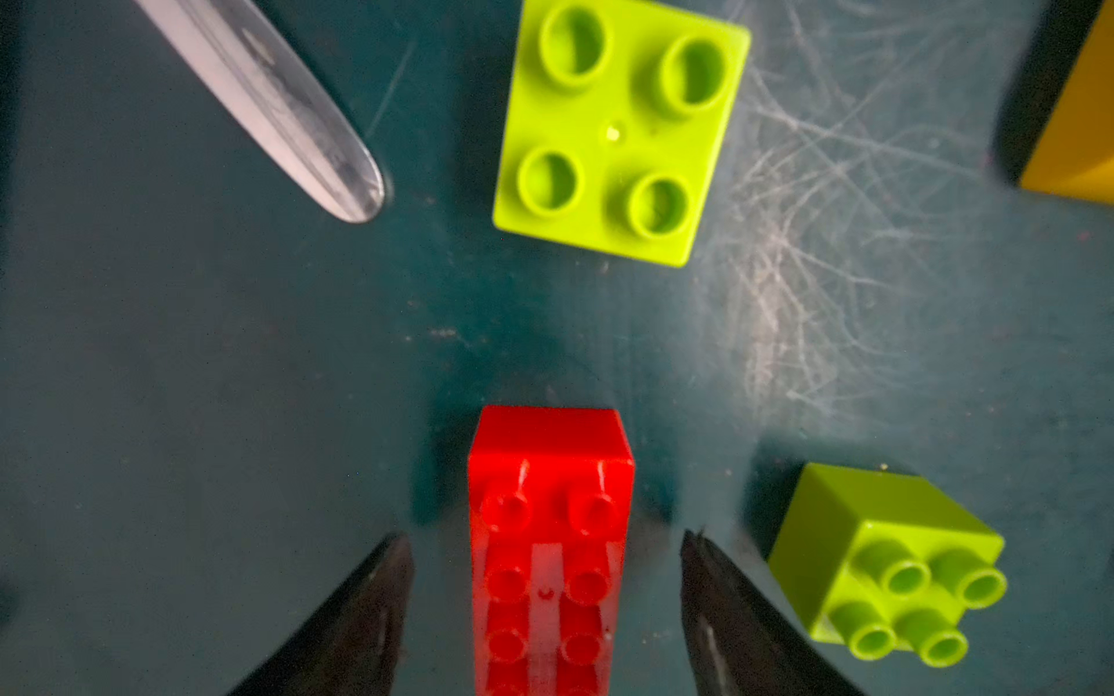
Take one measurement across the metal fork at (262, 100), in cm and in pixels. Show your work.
Real size ≈ 1.6 cm
Edges: (237, 122), (305, 65)
Apparent size = sqrt((305 - 237)^2 + (122 - 65)^2) = 89 px
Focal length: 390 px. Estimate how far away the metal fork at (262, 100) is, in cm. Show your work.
Distance = focal length * real size / apparent size = 390 * 1.6 / 89 = 7.0 cm
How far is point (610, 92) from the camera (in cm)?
6.1
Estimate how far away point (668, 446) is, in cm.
9.7
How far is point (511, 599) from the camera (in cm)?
7.5
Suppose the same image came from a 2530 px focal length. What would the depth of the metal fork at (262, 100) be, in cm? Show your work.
Distance = focal length * real size / apparent size = 2530 * 1.6 / 89 = 45.5 cm
